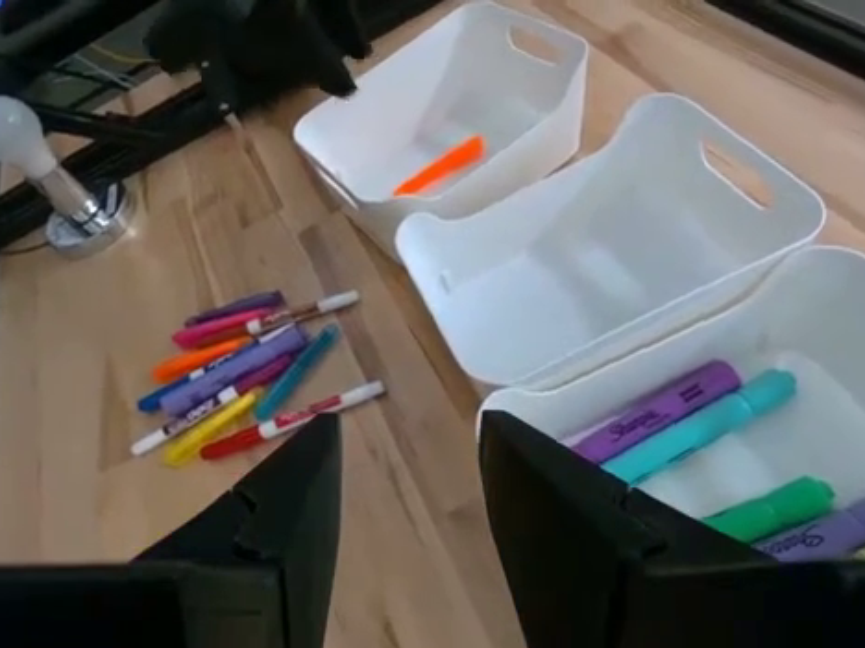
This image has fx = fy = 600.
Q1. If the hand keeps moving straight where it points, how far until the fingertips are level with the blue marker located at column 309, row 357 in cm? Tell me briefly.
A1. Roughly 30.5 cm.

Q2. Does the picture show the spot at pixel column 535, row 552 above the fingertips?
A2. No.

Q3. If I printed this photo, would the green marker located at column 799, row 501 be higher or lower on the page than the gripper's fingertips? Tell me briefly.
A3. The green marker located at column 799, row 501 is lower in the photo.

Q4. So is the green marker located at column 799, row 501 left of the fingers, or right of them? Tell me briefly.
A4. Right, I think.

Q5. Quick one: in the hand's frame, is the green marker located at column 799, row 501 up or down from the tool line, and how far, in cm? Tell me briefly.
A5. Go 11.6 cm down.

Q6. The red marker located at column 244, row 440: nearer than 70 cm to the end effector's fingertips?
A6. Yes

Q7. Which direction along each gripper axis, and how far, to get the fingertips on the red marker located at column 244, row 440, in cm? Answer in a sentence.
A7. It's 9.2 cm left, 15.9 cm down and 26.5 cm forward in the gripper's frame.

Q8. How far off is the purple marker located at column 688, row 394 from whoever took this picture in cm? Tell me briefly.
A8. 31.8 cm or so.

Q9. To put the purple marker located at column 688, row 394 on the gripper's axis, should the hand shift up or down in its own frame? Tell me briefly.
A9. Move down.

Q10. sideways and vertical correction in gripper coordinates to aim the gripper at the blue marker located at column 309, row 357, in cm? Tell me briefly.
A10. Go 4.9 cm left and 11.4 cm down.

